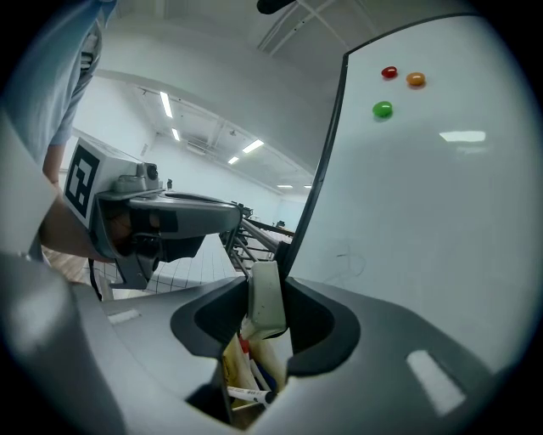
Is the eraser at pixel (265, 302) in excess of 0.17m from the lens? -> no
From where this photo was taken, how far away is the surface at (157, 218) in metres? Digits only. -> 0.084
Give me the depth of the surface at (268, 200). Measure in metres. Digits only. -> 5.527
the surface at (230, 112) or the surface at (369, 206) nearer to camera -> surface at (369, 206)
